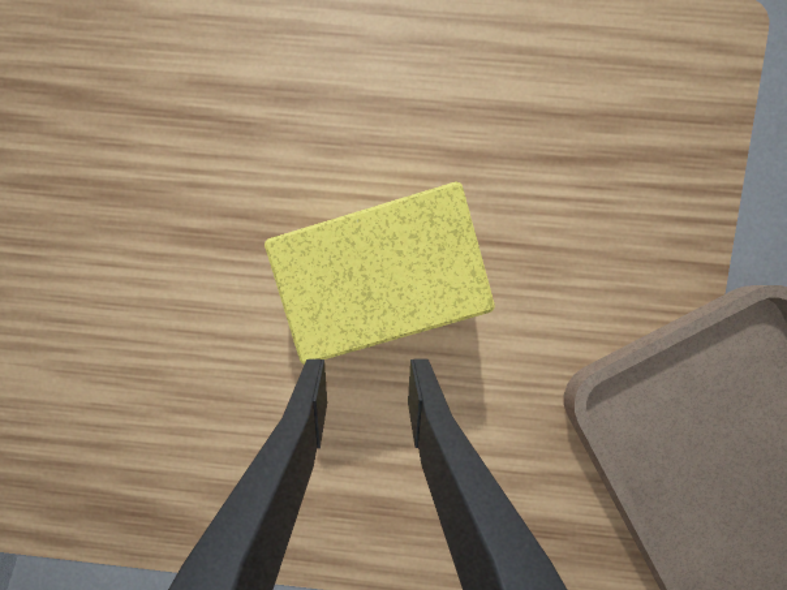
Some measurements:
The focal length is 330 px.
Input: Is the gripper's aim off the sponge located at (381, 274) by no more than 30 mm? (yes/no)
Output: Yes.
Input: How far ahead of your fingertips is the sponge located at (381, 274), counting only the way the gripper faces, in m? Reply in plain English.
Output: To be level with the sponge located at (381, 274), the gripper must still advance 0.073 m.
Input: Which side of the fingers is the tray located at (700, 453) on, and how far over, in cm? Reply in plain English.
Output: The TCP must translate sideways to align with the tray located at (700, 453), by 21.2 cm to the right.
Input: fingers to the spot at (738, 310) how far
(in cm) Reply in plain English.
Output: From the fingertips, the distance to the spot at (738, 310) comes to 23.6 cm.
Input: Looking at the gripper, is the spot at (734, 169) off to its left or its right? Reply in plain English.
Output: To center on the spot at (734, 169), the arm must translate right.
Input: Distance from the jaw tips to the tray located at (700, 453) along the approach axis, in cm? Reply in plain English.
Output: For the fingertips to be even with the tray located at (700, 453), the arm must advance 5.8 cm.
